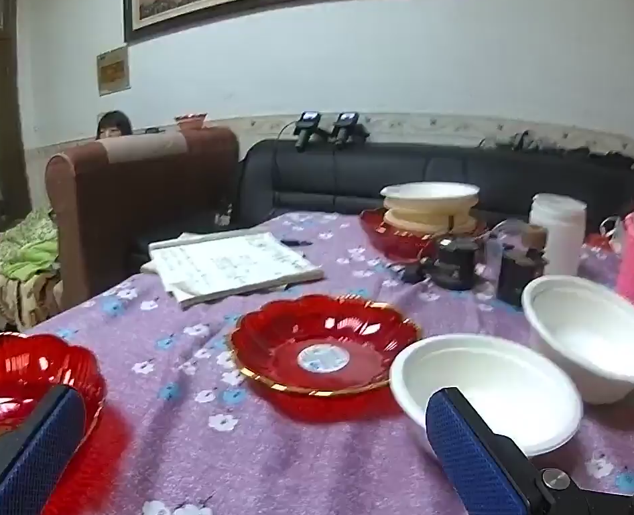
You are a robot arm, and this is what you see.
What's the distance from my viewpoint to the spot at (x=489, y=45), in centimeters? approximately 142 cm
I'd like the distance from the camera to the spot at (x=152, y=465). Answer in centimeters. approximately 21 cm
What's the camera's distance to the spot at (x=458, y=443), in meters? approximately 0.09 m
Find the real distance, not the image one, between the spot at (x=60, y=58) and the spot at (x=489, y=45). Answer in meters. approximately 2.64 m
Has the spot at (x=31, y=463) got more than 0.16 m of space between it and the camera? no
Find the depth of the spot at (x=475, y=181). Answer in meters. approximately 1.40 m
